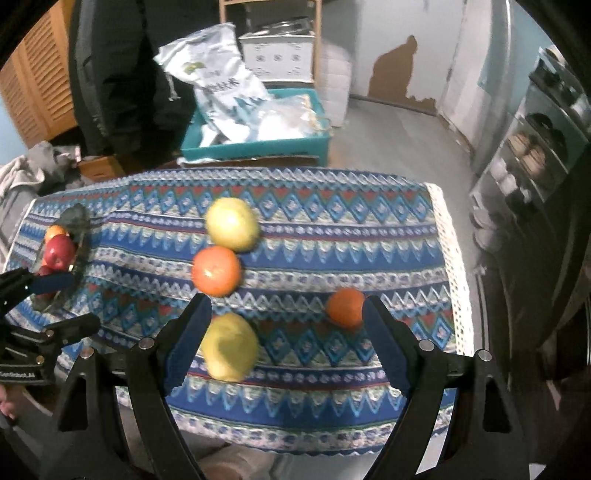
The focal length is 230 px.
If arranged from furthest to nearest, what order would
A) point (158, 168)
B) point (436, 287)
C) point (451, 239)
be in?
point (158, 168) > point (451, 239) > point (436, 287)

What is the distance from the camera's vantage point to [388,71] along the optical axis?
1095 mm

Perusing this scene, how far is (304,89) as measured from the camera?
0.587 m

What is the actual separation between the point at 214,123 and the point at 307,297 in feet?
1.585

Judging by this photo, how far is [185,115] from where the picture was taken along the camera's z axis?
0.544 m

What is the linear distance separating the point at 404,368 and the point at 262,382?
21.0cm

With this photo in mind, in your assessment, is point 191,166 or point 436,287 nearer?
point 436,287

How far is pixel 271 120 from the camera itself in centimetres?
49.2

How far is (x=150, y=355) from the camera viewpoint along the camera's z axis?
0.064 m

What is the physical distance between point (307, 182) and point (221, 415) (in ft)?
1.144

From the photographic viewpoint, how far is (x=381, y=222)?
1.097 feet

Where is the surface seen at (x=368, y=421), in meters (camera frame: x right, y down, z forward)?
(0.093, 0.206, 0.182)

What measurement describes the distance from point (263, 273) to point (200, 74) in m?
0.471

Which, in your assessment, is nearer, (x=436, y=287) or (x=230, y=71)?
(x=436, y=287)

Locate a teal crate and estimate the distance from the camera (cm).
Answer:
[258, 146], 47.4 cm

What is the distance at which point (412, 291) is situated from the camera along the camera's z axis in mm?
270

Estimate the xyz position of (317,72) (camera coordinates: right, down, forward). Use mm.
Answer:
(99, -518, 565)

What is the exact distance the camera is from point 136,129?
52.2 cm
